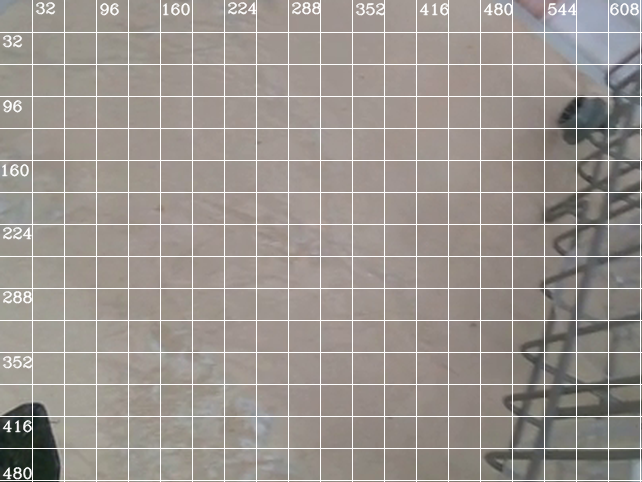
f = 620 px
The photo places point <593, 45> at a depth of 491 millimetres.
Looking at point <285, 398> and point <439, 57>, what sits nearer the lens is point <285, 398>.
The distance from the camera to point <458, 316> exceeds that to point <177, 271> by 50 millimetres.
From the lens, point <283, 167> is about 341 millimetres away.
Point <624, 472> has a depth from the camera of 351 millimetres.
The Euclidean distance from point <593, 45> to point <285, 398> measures 386 millimetres.
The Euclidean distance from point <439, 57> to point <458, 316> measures 178 millimetres.
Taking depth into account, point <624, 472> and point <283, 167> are 260 millimetres apart.
